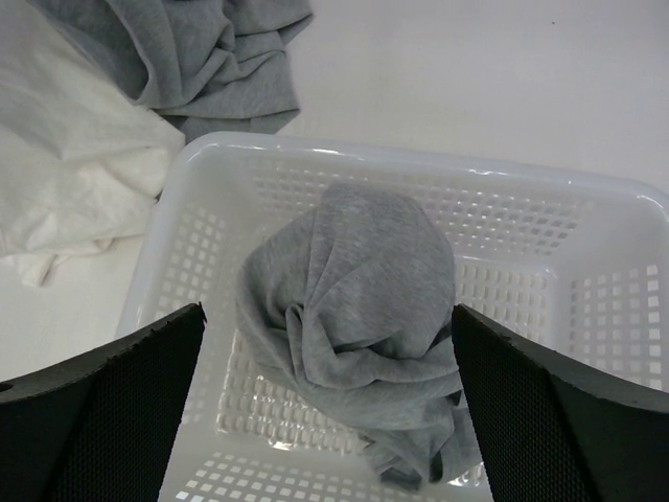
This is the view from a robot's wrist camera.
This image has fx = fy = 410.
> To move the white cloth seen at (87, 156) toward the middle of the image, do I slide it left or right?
right
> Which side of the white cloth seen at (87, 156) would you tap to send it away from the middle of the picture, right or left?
right
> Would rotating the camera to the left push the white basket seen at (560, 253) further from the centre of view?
yes
